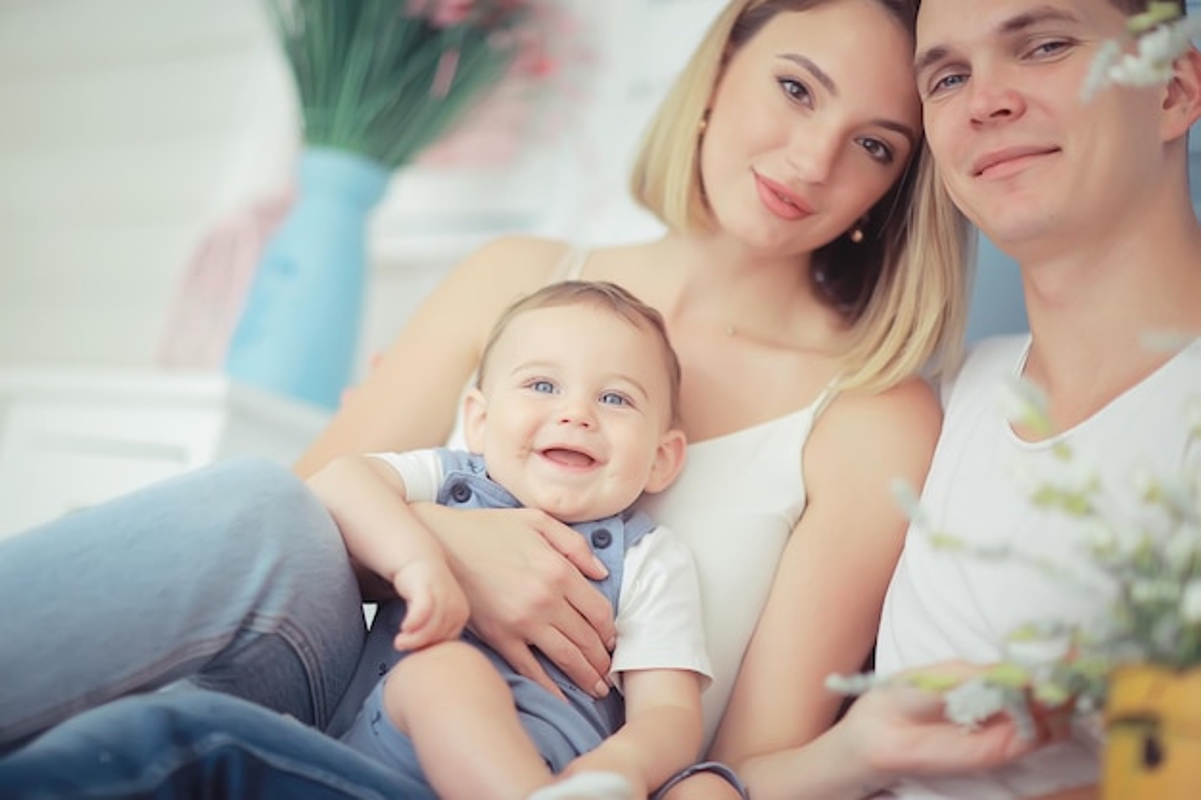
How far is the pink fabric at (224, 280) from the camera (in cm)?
240.2
